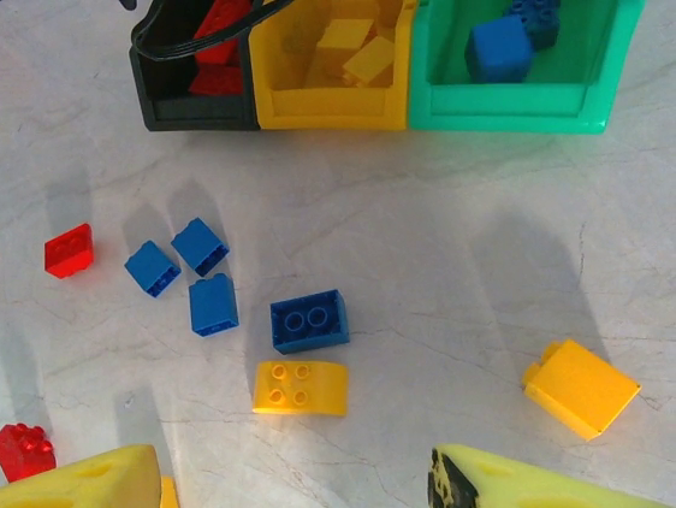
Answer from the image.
Q1. If you removed whichever of the studs-up blue brick at <148, 265> or the yellow brick at <575, 385> is further left in the image, which would remain?
A1. The yellow brick.

Q2. Shifting my gaze from the studs-up blue brick at <148, 265> to the yellow brick at <575, 385> in this shot, do my eyes move left or right?
A2. Right.

